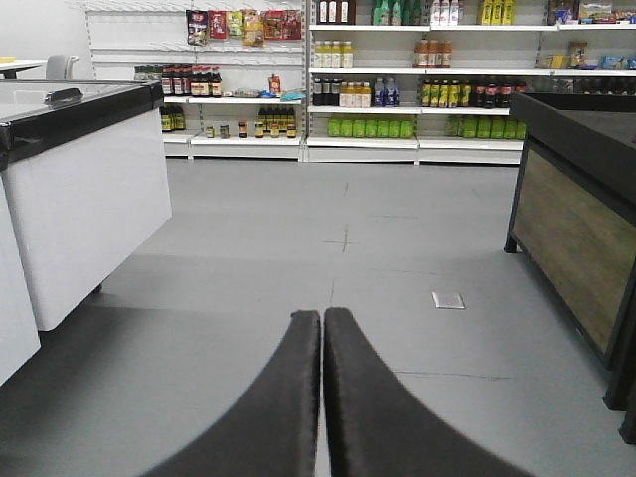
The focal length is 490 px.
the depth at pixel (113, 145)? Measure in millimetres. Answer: It's about 1482 millimetres away.
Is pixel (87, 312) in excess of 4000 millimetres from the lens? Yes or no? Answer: no
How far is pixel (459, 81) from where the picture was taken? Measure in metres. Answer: Approximately 3.93 metres.
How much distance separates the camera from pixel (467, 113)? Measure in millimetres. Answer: The depth is 3871 millimetres.
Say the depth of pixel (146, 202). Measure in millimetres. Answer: 1740 millimetres from the camera.
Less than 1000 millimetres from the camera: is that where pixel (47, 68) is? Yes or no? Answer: no
